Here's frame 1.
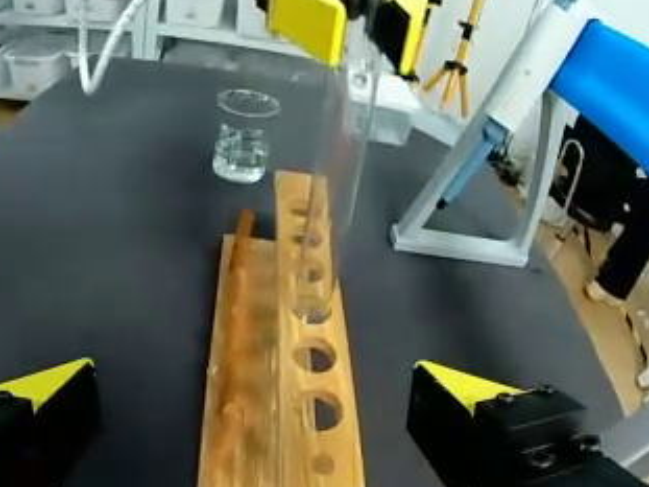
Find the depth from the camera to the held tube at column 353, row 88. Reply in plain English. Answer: The held tube at column 353, row 88 sits about 5.9 inches away.
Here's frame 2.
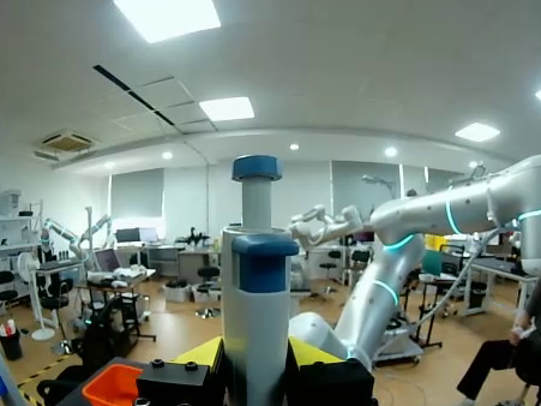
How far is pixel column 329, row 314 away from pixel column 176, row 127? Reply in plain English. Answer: It's about 133.3 inches.
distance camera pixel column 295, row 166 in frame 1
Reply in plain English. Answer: Approximately 20.1 inches.
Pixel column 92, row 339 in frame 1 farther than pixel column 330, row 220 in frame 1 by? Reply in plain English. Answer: That's about 3.1 inches.
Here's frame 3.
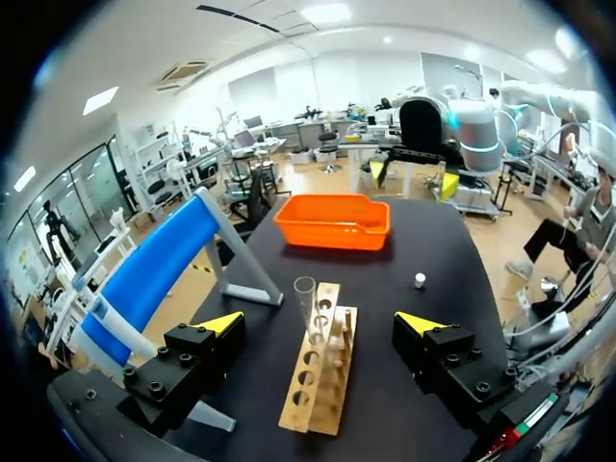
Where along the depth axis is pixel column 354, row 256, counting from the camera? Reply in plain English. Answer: Around 20.0 inches.
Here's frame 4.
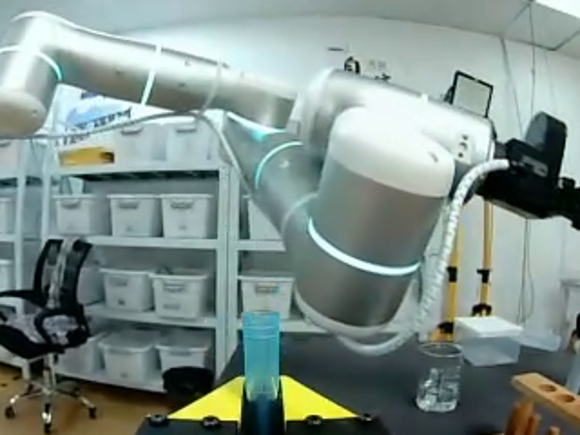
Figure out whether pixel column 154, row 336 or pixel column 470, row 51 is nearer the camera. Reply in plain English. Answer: It looks like pixel column 154, row 336 is nearer.
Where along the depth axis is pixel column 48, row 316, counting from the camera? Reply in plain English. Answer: The camera is 56.3 inches from pixel column 48, row 316.
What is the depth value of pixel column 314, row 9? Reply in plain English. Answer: It's about 99.2 inches away.
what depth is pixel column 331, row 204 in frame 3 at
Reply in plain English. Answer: 24.0 inches or so.
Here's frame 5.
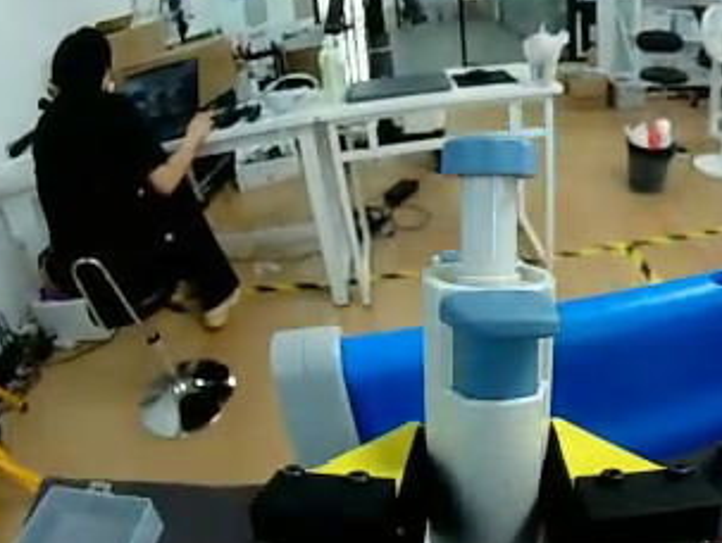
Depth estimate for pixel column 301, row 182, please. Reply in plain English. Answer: I'd say 124.1 inches.
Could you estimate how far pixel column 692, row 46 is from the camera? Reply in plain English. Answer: Pixel column 692, row 46 sits about 126.5 inches away.
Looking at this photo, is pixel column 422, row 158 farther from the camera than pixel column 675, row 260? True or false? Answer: True.
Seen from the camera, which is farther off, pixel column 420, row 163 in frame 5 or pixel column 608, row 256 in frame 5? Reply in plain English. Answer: Farther: pixel column 420, row 163 in frame 5
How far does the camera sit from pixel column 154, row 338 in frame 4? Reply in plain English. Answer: Approximately 83.5 inches.
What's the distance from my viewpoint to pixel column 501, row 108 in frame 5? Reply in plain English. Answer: It's about 142.8 inches away.
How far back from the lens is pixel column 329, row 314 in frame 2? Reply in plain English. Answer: The camera is 119.9 inches from pixel column 329, row 314 in frame 2.
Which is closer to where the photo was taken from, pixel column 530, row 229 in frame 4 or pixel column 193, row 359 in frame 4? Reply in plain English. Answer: Pixel column 193, row 359 in frame 4 is closer.
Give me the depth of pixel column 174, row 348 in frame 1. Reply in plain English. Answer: That's 11.2 inches.
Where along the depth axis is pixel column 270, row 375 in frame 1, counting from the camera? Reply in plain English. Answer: The camera is 10.7 inches from pixel column 270, row 375 in frame 1.
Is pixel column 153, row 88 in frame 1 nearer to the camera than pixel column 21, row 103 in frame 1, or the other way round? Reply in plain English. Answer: It looks like pixel column 153, row 88 in frame 1 is nearer.
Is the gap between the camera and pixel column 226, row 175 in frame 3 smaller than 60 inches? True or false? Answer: False.
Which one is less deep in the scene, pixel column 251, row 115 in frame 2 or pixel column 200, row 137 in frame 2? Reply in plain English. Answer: Pixel column 251, row 115 in frame 2.
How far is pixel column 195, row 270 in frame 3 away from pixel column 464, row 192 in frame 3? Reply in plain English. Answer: 110.7 inches or so.
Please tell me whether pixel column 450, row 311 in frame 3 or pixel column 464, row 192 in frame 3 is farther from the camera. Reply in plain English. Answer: pixel column 464, row 192 in frame 3
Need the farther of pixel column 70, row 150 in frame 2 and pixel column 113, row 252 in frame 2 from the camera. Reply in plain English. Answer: Looks like pixel column 70, row 150 in frame 2.
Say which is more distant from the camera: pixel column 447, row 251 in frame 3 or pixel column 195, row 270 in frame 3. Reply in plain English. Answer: That's pixel column 195, row 270 in frame 3.
